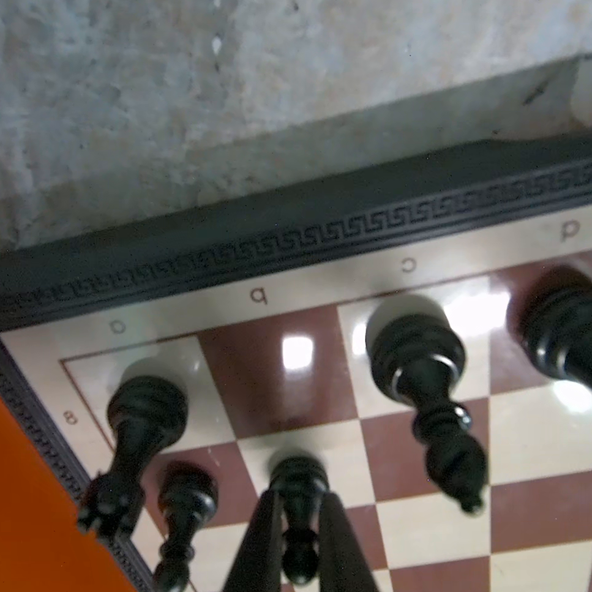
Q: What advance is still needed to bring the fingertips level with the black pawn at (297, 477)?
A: 10 mm
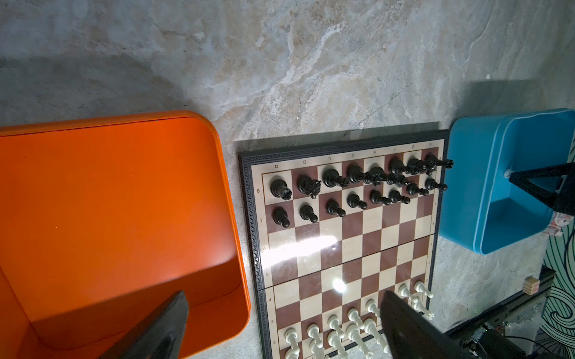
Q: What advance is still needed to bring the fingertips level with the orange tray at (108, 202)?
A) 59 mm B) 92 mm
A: B)
